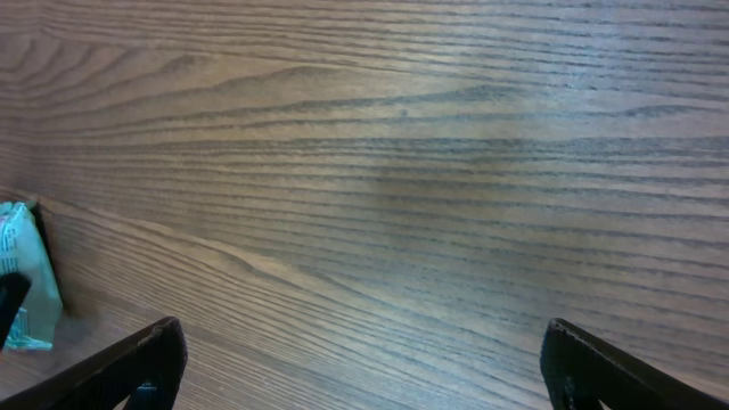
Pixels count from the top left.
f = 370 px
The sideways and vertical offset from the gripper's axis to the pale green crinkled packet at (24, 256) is 276 mm to the left and 93 mm down.
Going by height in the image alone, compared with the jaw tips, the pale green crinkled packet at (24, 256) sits higher.
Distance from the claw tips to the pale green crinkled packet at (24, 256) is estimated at 342 mm.
